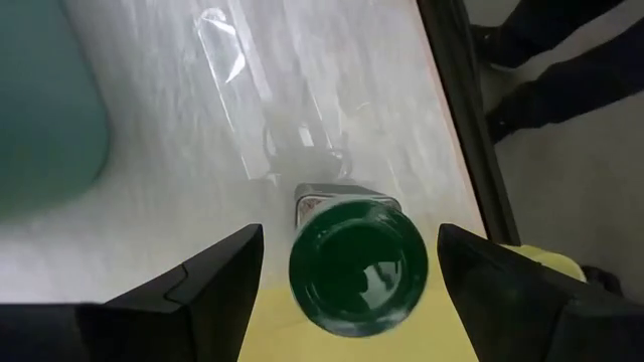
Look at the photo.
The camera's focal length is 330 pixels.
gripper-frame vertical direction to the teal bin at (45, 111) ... up
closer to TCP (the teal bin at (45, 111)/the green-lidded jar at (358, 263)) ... green-lidded jar
